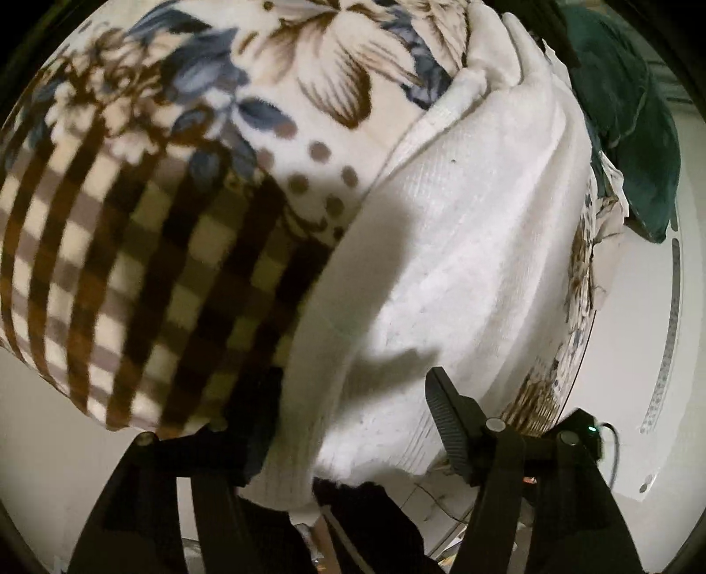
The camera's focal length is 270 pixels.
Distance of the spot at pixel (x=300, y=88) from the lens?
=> Approx. 10.4 cm
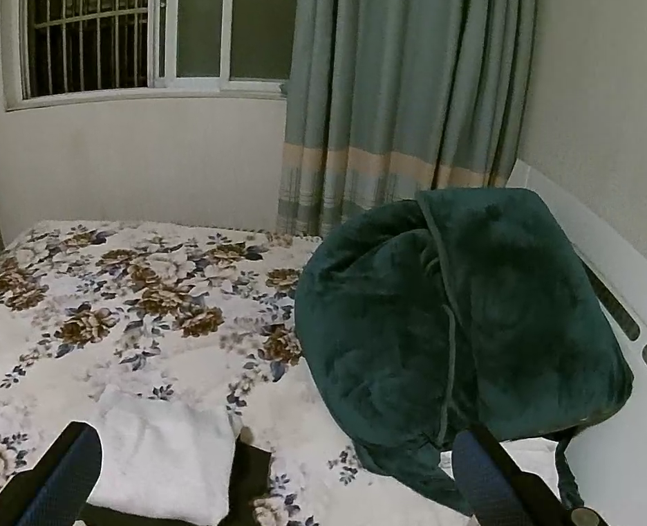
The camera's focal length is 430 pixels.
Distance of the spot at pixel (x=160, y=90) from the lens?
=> Approx. 152.6 cm
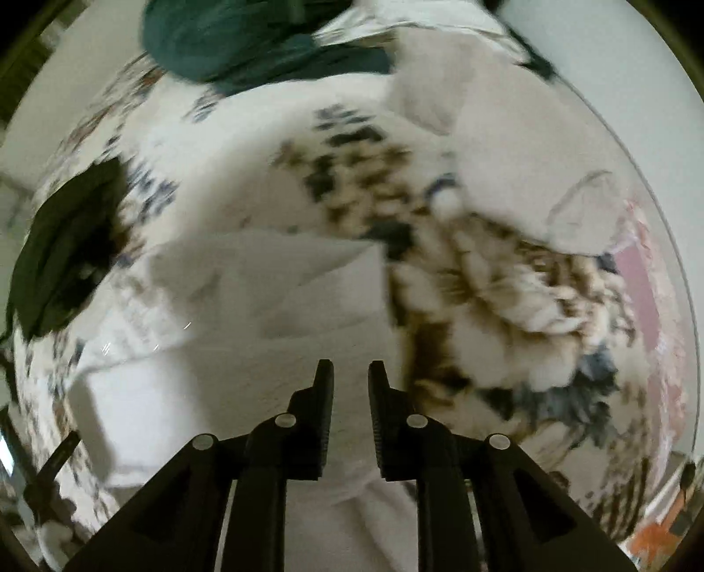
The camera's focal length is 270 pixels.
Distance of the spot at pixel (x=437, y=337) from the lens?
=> Approx. 19.9 cm
